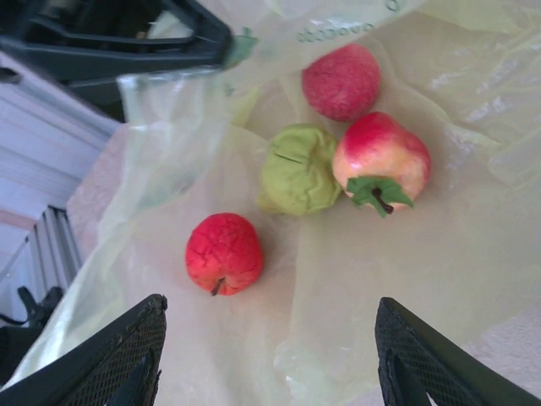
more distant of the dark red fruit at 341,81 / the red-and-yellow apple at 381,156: the dark red fruit
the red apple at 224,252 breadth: 6.1 cm
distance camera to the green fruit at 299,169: 22.8 cm
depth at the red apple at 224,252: 25.1 cm
